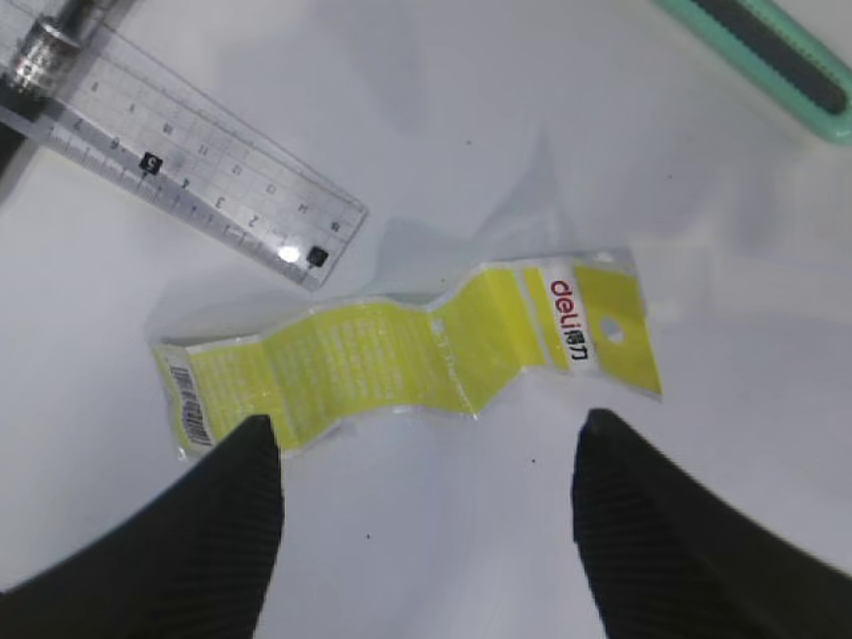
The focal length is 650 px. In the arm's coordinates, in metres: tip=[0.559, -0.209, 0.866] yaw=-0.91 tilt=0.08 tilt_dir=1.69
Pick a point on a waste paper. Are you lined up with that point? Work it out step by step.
Waste paper: at (414, 352)
Where the gripper would land: (433, 312)
Gap right in the image ≈ -0.005 m
Gap up in the image ≈ -0.015 m
Image right, in the arm's axes = (cos(yaw), sin(yaw)) = (cos(-0.91), sin(-0.91)) = (0.614, -0.790)
Image up, in the arm's axes = (-sin(yaw), cos(yaw)) = (0.790, 0.614)
Move = gap right × image right + gap up × image up = -0.005 × (0.614, -0.790) + (-0.015) × (0.790, 0.614) = (-0.015, -0.005) m
Target = tip + move = (0.559, -0.209) + (-0.015, -0.005) = (0.544, -0.214) m
Length of the move = √((-0.015)² + (-0.005)²) = 0.016 m
Lined up (within 0.02 m)? 0.016 < 0.02, so yes
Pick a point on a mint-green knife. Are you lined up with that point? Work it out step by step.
Mint-green knife: at (779, 68)
Where the gripper would land: (433, 312)
Gap right in the image ≈ 0.086 m
Gap up in the image ≈ 0.060 m
Image right, in the arm's axes = (cos(yaw), sin(yaw)) = (cos(-0.91), sin(-0.91)) = (0.614, -0.790)
Image up, in the arm's axes = (-sin(yaw), cos(yaw)) = (0.790, 0.614)
Move = gap right × image right + gap up × image up = 0.086 × (0.614, -0.790) + 0.060 × (0.790, 0.614) = (0.100, -0.031) m
Target = tip + move = (0.559, -0.209) + (0.100, -0.031) = (0.659, -0.240) m
Length of the move = √(0.100² + (-0.031)²) = 0.105 m
Lined up (within 0.02 m)? 0.105 ≥ 0.02, so no
